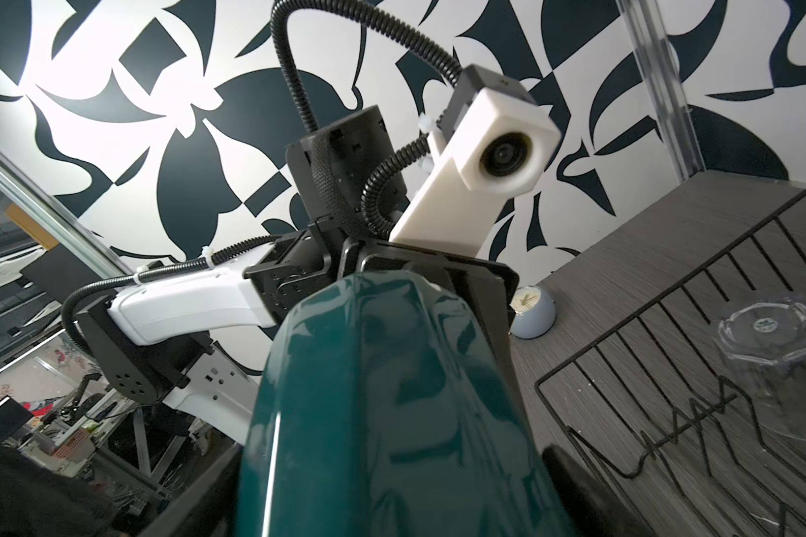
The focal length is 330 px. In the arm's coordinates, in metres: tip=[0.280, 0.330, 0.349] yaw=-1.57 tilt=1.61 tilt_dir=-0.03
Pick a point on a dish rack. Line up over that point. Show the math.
Dish rack: at (773, 498)
Where the gripper would land: (392, 461)
Offset right in the image ≈ 0.148 m
Offset up in the image ≈ 0.103 m (measured in the arm's xy plane; from this camera angle, the point appears below the landing spot)
Image right, in the arm's axes = (cos(yaw), sin(yaw)) = (cos(-1.57), sin(-1.57)) = (0.001, -1.000)
Image up, in the arm's axes = (-sin(yaw), cos(yaw)) = (1.000, 0.001)
Move = offset right × image right + offset up × image up = 0.148 × (0.001, -1.000) + 0.103 × (1.000, 0.001) = (0.103, -0.148) m
Target = tip + move = (0.280, 0.330) + (0.103, -0.148) = (0.383, 0.182) m
Length of the move = √(0.103² + (-0.148)²) = 0.180 m
Lined up already (within 0.02 m)? 0.180 ≥ 0.02, so no
